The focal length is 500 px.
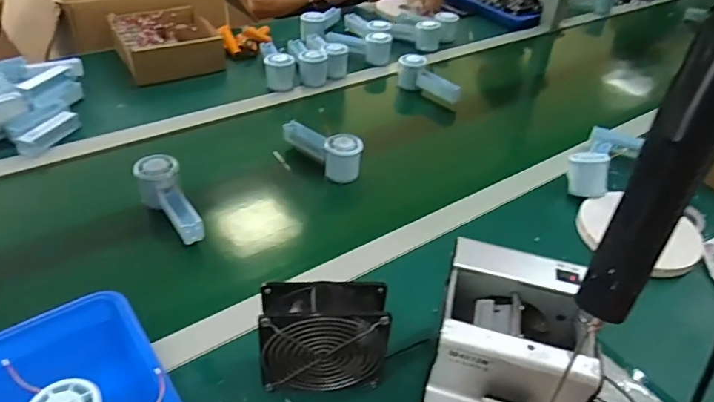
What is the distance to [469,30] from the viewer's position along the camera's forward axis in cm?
132.6

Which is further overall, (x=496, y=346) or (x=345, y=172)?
(x=345, y=172)

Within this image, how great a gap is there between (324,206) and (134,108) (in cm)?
40.2

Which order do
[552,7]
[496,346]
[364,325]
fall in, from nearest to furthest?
[496,346] → [364,325] → [552,7]

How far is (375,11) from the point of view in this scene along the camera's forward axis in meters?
1.310

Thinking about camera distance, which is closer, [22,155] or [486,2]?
[22,155]

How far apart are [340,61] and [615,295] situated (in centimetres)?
84.3

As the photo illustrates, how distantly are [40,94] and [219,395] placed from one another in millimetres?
668

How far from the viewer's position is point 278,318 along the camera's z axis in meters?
0.437

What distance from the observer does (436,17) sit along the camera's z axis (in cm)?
130.5

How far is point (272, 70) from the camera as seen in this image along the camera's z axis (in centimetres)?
102.8

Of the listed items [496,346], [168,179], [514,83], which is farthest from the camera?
[514,83]

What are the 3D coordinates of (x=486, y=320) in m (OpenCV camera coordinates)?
(0.111, 0.103, 0.437)

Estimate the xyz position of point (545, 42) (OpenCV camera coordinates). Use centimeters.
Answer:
(57.4, -48.2, 154.2)

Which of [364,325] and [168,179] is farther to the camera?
[168,179]

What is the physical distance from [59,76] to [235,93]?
0.319 meters

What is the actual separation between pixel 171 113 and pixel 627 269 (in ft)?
2.782

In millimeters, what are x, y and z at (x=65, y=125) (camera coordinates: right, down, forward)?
(-487, -126, 837)

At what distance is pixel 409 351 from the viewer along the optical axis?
0.538 metres

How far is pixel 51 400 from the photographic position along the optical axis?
41.9 centimetres

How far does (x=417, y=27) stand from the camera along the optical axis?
1275 millimetres

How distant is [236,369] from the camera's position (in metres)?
0.519

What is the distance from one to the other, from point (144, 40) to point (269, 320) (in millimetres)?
760
